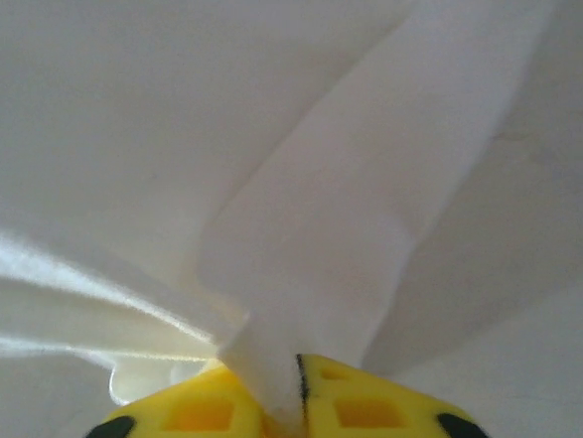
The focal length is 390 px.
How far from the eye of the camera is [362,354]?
12.1cm

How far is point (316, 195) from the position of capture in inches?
4.47

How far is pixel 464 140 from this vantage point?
111 millimetres

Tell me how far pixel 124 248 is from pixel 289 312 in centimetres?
5.2

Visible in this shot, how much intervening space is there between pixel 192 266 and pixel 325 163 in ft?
0.162

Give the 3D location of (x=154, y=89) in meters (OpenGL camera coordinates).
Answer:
(-0.038, 0.035, -0.106)

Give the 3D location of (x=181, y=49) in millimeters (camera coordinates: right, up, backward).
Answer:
(-29, 45, -103)

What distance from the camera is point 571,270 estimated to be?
0.119 meters

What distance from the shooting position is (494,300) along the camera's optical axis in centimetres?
12.0

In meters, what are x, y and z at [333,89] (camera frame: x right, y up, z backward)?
(0.011, 0.035, -0.108)

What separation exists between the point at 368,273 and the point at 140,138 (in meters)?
0.077

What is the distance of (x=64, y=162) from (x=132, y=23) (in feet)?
0.139

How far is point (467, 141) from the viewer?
0.111 meters

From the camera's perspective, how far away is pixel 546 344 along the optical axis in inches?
4.88

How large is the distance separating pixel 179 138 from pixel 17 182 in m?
0.047

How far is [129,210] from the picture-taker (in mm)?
112

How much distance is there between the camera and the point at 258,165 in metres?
0.112
